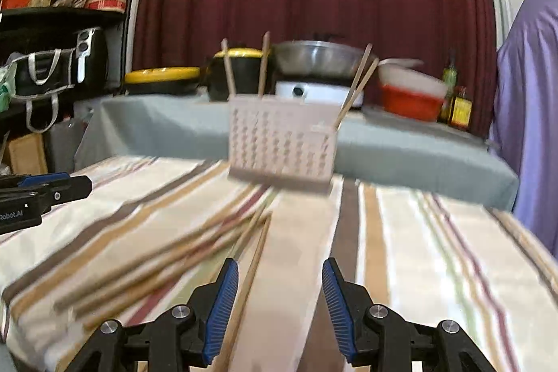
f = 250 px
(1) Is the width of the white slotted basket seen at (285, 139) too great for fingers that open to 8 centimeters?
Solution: yep
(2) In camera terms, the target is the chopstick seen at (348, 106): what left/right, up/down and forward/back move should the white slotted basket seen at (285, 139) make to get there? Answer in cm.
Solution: 8.7 centimeters to the right, then 3.6 centimeters up, then 5.8 centimeters back
